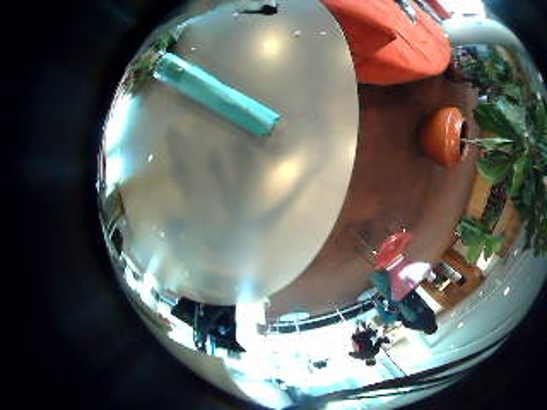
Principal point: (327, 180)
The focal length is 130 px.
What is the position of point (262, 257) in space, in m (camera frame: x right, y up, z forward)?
(-0.117, -0.135, 0.190)

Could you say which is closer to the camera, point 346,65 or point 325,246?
point 346,65

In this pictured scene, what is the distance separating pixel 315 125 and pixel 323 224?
0.513 feet

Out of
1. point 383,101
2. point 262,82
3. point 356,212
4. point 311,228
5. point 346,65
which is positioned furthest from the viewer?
point 356,212

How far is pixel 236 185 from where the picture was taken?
0.479ft

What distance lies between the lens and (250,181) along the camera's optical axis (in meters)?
0.151

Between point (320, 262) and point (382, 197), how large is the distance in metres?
1.016

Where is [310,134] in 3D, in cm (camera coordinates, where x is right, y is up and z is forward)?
(-2.4, 6.1, 16.0)

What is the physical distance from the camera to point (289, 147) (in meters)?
0.157

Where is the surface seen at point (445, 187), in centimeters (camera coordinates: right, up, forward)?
(225.9, -12.5, 192.5)

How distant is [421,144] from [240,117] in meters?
1.619

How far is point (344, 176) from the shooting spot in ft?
0.647

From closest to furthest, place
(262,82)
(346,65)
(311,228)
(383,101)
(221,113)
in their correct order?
(221,113) → (262,82) → (346,65) → (311,228) → (383,101)

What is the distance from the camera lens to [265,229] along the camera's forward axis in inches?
7.00

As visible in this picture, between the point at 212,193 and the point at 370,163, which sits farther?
the point at 370,163

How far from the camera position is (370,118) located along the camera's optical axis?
1.001 metres

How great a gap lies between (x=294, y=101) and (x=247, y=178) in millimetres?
115

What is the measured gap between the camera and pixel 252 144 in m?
0.139

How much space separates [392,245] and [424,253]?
118.46 inches

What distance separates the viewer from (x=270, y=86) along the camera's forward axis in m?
0.125

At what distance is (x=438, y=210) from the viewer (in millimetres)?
2098

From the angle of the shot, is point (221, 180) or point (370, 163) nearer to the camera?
point (221, 180)

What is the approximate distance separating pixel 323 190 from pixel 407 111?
1454 mm
